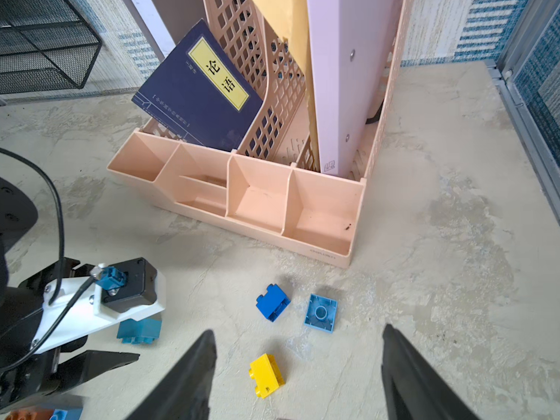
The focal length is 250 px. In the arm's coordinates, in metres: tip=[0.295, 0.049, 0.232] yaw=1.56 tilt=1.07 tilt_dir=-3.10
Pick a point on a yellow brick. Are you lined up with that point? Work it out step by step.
Yellow brick: at (267, 375)
Spot straight below the gripper: (320, 378)
Gap right in the image ≈ -0.053 m
Gap up in the image ≈ 0.001 m
Image right, in the arm's axes = (cos(yaw), sin(yaw)) = (cos(1.56), sin(1.56)) = (0.011, 1.000)
Image up, in the arm's axes = (-sin(yaw), cos(yaw)) = (-1.000, 0.011)
Move = gap right × image right + gap up × image up = -0.053 × (0.011, 1.000) + 0.001 × (-1.000, 0.011) = (-0.002, -0.053) m
Goal = tip + move = (0.295, 0.049) + (-0.002, -0.053) = (0.293, -0.004) m
Length of the move = √((-0.002)² + (-0.053)²) = 0.053 m
Lined up (within 0.02 m)? 0.053 ≥ 0.02, so no
